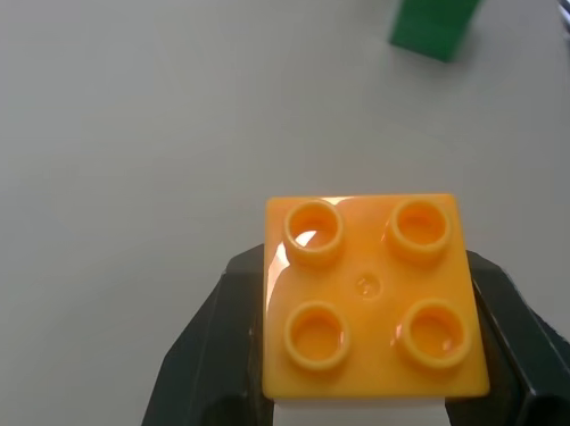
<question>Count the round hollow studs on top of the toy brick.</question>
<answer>Four studs</answer>
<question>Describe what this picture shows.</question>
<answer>A dark gripper holds an orange toy building brick above a plain grey surface, with part of a blurry green object near the top edge.</answer>
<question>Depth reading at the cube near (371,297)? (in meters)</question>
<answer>0.070</answer>
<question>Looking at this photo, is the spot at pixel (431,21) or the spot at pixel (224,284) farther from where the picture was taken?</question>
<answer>spot at pixel (431,21)</answer>
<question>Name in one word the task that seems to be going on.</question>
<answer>Grasping</answer>
